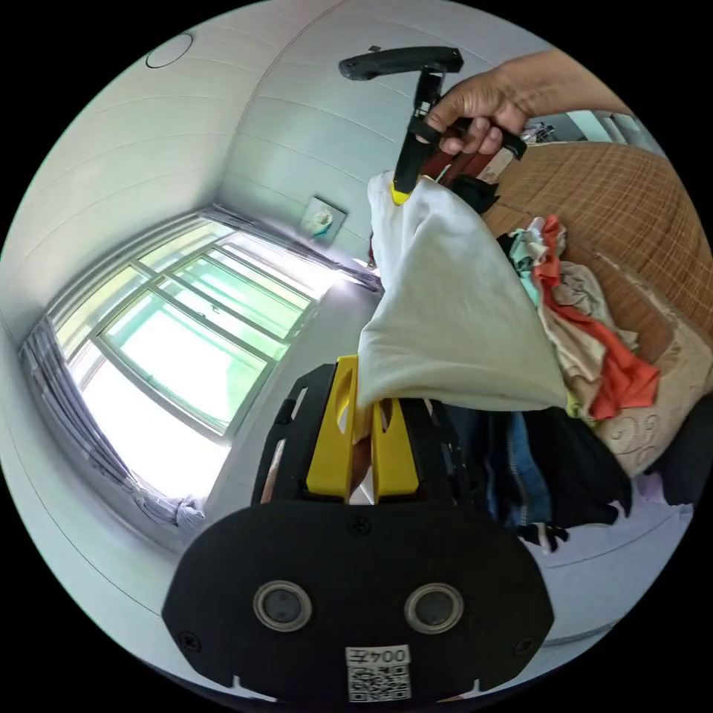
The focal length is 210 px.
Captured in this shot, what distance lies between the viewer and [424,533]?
0.043 meters

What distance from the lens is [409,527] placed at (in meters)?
0.044

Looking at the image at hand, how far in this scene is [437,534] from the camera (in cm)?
4.2

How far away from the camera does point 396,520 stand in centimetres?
4.6

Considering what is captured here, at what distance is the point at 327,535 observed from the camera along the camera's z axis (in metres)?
0.043

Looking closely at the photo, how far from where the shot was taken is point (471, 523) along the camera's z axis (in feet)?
0.143

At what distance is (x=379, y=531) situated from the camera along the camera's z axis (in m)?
0.044
